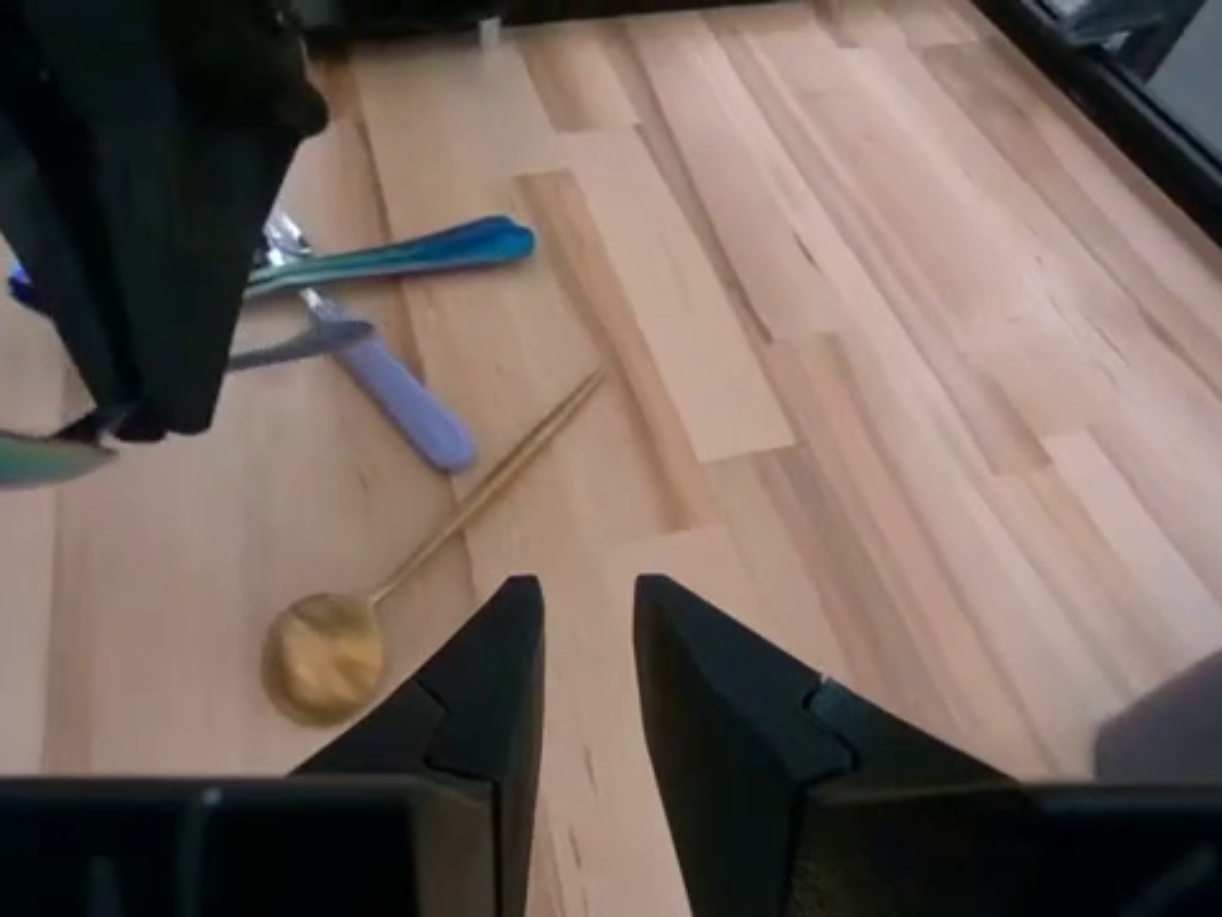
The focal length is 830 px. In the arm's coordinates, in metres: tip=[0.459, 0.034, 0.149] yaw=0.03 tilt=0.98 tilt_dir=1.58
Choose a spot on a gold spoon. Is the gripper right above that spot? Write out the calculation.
Gold spoon: pixel (327, 640)
Where the gripper would land: (545, 842)
Gap right in the picture ~ -0.067 m
Gap up in the picture ~ 0.055 m
Picture right, in the arm's axes = (cos(yaw), sin(yaw)) = (cos(0.03), sin(0.03)) = (1.000, 0.030)
Picture up, in the arm's axes = (-sin(yaw), cos(yaw)) = (-0.030, 1.000)
Move = gap right * picture right + gap up * picture up = -0.067 * (1.000, 0.030) + 0.055 * (-0.030, 1.000) = (-0.069, 0.053) m
Goal = tip + move = (0.459, 0.034) + (-0.069, 0.053) = (0.390, 0.087) m
Length of the move = sqrt((-0.069)**2 + 0.053**2) = 0.087 m
Lined up (within 0.02 m)? 0.087 >= 0.02, so no
